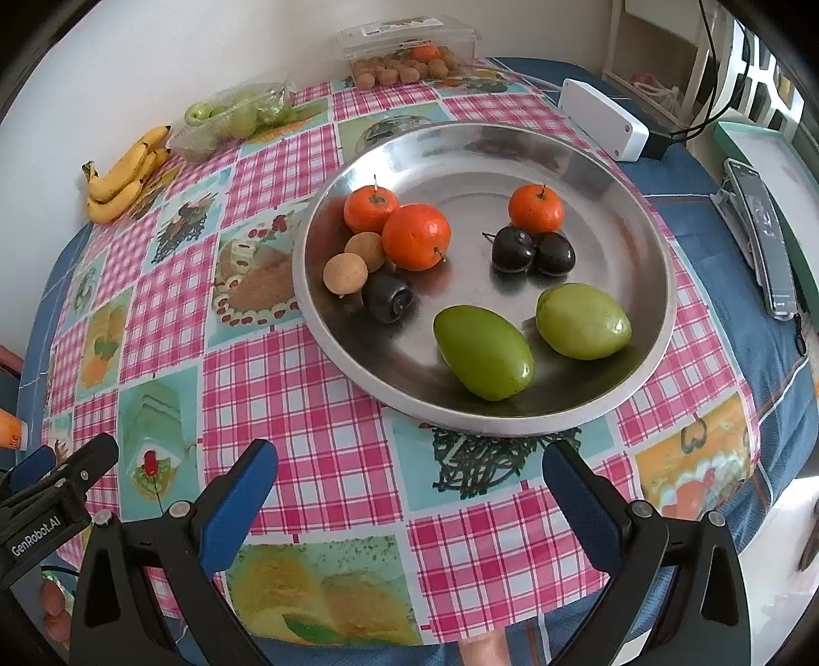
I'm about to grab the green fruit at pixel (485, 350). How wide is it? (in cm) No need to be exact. 4 cm.
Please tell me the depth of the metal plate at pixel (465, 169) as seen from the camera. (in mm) 215 mm.
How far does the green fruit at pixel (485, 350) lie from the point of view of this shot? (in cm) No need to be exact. 13 cm.
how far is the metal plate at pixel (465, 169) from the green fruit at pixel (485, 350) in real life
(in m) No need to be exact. 0.17 m.
